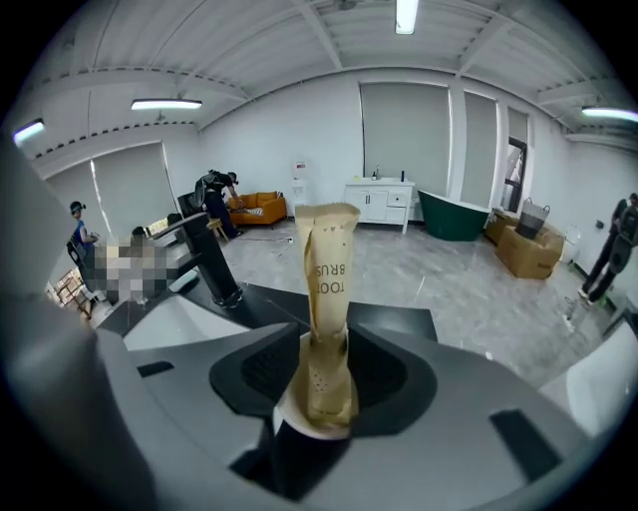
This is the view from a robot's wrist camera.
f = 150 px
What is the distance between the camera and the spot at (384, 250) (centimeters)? 183.8 centimeters
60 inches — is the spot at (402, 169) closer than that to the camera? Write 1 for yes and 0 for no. 0
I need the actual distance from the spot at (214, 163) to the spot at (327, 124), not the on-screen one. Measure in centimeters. 307.0 centimeters
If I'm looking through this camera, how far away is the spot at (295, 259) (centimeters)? 181.8 centimeters
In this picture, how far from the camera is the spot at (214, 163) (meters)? 3.116 meters
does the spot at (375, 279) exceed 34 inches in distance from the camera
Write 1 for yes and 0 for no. 1
